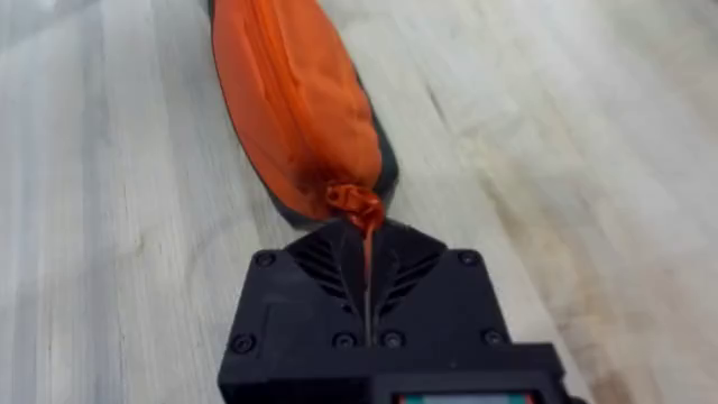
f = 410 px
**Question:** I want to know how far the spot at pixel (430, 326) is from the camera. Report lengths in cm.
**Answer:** 9.2 centimetres or so.

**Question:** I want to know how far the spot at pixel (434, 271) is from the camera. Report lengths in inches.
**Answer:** It's about 4.4 inches away.

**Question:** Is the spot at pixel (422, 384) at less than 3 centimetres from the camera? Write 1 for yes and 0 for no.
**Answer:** 0

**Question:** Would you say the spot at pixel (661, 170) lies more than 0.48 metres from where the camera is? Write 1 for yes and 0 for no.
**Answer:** 0

